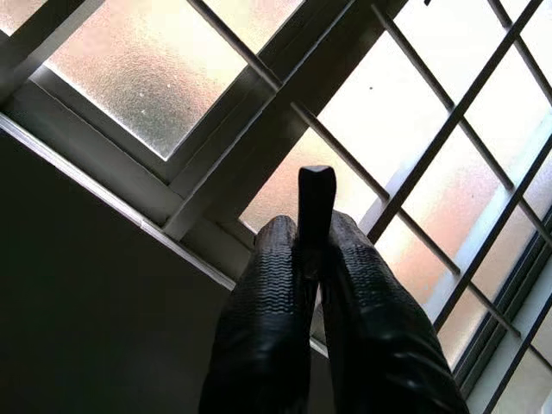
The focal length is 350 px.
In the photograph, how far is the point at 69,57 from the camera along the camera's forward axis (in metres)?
0.346

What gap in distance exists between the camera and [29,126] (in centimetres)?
32.5

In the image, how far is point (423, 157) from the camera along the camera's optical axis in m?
0.469

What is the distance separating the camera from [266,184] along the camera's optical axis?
0.427 metres

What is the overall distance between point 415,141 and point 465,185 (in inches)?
5.01

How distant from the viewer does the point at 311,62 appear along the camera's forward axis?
1.312 feet

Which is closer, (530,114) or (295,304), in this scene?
(295,304)

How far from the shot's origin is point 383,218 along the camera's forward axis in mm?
452

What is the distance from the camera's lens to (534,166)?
579 millimetres

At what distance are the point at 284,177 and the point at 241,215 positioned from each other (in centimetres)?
7.2

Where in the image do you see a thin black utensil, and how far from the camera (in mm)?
(315, 194), 77 mm

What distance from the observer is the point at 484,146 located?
54.7cm

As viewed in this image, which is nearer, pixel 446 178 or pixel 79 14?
pixel 79 14

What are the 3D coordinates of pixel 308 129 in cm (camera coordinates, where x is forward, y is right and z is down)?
(43.1, 4.0, -8.9)

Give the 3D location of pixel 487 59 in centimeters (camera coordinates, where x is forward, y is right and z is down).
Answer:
(51.8, 31.5, -21.2)

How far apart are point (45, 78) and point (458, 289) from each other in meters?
0.580

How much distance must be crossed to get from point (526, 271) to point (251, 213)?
53.8 centimetres
